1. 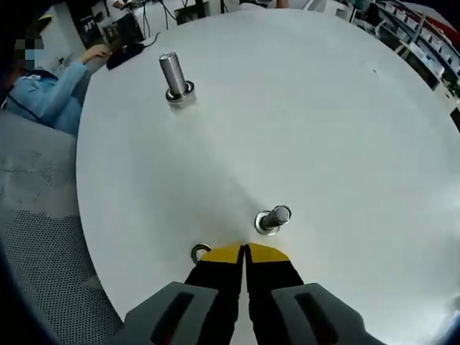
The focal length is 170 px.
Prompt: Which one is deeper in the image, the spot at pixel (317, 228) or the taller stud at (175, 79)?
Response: the taller stud at (175, 79)

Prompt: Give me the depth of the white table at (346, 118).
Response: 16.2 cm

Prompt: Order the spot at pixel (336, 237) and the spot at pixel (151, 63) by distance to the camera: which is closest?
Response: the spot at pixel (336, 237)

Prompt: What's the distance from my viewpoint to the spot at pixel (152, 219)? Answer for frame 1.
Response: 13.6 cm

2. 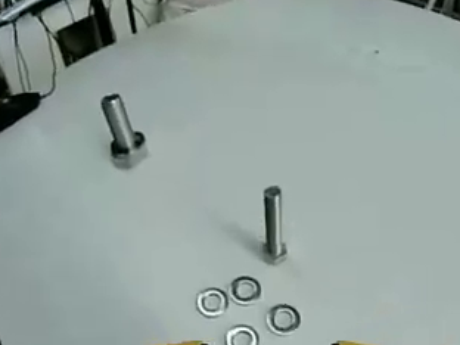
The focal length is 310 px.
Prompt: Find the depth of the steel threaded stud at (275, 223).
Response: 16.6 cm

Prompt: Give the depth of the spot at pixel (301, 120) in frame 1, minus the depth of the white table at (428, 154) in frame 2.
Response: -8.3 cm

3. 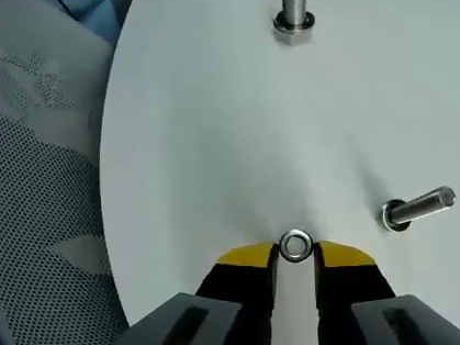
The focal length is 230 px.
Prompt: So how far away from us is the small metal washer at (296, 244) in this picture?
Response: 12.3 cm

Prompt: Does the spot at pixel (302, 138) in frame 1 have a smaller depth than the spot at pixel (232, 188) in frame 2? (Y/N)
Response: Y

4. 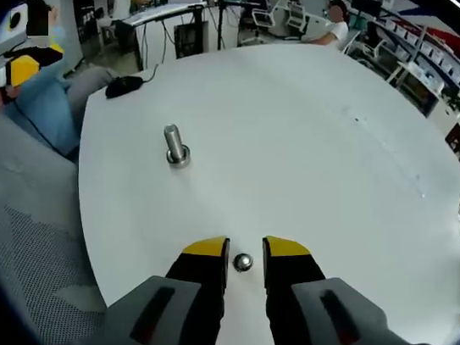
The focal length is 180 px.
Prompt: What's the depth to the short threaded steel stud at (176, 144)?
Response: 22.8 cm

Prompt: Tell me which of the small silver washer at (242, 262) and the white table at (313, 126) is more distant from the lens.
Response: the white table

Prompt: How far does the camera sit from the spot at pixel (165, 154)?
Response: 27.5 cm

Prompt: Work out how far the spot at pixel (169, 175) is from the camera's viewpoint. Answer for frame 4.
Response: 25.5 cm

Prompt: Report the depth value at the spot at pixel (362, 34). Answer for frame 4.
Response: 213.6 cm

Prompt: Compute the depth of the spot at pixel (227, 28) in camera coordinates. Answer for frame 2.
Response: 55.6 cm

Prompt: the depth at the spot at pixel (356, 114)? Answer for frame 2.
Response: 30.0 cm

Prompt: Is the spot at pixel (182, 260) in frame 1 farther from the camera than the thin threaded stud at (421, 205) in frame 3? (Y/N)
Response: Y

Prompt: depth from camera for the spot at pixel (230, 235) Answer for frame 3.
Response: 13.6 cm

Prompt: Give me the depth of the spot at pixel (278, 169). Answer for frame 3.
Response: 14.1 cm

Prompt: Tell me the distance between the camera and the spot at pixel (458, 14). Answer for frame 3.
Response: 14.0 cm

